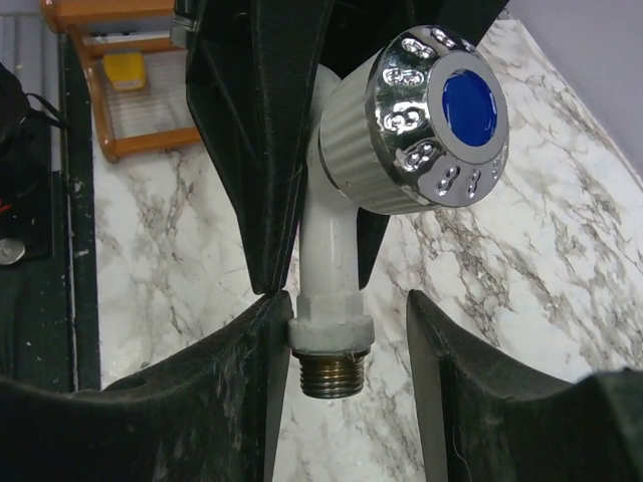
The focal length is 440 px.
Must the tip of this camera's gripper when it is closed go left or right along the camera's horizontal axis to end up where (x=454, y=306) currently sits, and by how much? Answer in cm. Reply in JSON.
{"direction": "right", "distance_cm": 13.7}

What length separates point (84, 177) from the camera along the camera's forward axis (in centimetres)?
51.6

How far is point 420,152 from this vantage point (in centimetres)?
8.7

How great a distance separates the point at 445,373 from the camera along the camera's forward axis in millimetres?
77

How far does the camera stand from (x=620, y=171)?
596 mm

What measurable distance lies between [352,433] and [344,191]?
34.3 centimetres

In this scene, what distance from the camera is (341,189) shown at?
0.112m

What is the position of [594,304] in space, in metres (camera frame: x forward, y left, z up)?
(0.482, -0.321, -0.075)

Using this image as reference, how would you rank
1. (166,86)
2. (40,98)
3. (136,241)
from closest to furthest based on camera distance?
(136,241) → (40,98) → (166,86)

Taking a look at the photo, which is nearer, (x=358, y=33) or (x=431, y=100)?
(x=431, y=100)

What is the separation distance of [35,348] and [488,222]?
1.621ft

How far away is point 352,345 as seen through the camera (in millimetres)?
125

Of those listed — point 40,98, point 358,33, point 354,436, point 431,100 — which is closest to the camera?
point 431,100

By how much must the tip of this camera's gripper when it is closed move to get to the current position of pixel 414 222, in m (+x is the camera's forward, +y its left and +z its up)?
(0.368, -0.103, 0.042)

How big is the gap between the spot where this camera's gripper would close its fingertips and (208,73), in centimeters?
8.9

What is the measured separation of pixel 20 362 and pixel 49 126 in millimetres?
278

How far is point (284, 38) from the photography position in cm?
10.9

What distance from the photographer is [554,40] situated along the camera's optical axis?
707mm

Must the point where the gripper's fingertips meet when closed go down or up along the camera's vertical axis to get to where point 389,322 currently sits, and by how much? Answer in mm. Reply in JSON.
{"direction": "down", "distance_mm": 66}

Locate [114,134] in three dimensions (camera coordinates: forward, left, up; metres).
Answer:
(0.535, 0.242, 0.126)

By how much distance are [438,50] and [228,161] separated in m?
0.082

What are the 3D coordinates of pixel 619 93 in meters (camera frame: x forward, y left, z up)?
(0.610, -0.447, 0.221)

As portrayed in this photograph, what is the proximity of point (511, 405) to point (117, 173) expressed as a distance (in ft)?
1.788

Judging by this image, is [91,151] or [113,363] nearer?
[113,363]

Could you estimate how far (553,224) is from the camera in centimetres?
53.5

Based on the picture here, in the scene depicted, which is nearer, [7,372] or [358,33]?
[358,33]

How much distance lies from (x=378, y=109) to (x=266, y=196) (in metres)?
0.048
